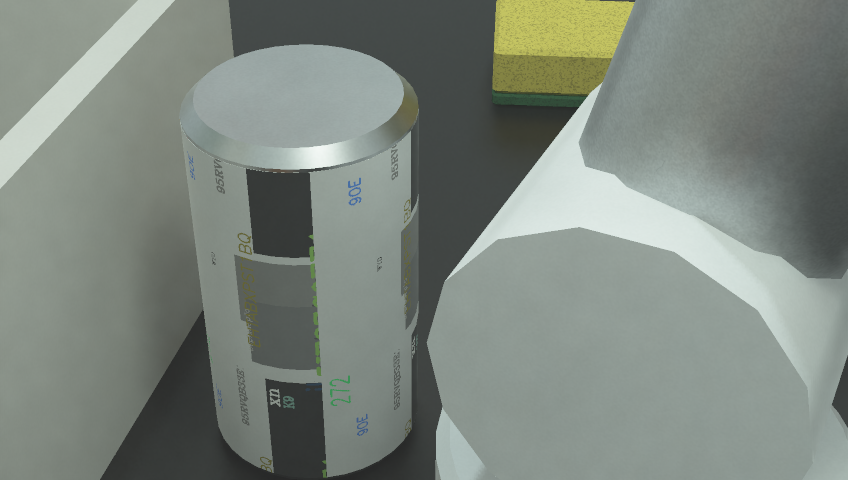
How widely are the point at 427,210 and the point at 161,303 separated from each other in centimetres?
13.3

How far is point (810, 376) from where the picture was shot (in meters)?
0.268

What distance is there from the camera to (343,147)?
0.327 m

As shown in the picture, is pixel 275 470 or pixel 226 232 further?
pixel 275 470

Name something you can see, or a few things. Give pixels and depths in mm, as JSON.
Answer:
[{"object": "can", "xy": [307, 255], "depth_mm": 340}]

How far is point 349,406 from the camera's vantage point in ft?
1.232

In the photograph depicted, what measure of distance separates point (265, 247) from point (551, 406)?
0.091m

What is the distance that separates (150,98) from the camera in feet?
1.287

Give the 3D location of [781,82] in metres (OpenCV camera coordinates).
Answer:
(0.070, -0.031, 0.248)

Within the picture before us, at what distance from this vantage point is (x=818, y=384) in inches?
10.84

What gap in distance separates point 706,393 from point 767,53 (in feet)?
0.255

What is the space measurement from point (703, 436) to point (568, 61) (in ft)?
1.023

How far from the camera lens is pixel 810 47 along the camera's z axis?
0.242 metres

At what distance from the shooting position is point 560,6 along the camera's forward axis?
23.90 inches

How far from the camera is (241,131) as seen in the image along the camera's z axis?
0.331 metres

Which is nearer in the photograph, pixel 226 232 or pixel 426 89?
pixel 226 232

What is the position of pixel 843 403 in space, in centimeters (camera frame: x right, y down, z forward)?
(14.1, 5.5, 42.5)

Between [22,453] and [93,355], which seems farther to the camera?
[93,355]
